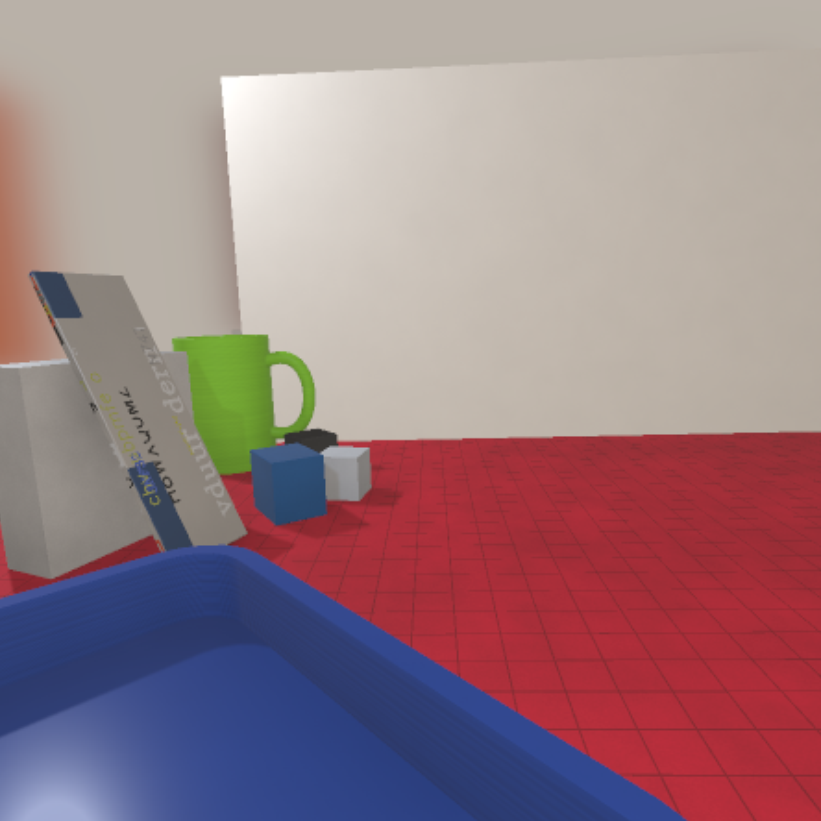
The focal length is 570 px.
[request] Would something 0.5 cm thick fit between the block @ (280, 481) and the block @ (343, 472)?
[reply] yes
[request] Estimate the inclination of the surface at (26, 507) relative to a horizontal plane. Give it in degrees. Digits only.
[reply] 90
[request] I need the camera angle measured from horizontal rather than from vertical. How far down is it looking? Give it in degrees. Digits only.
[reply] 10
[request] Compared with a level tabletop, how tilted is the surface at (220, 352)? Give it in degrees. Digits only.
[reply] 90
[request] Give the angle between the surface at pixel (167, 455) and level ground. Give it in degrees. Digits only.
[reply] 63
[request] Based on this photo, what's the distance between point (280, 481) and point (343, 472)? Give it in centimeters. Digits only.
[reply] 5.1
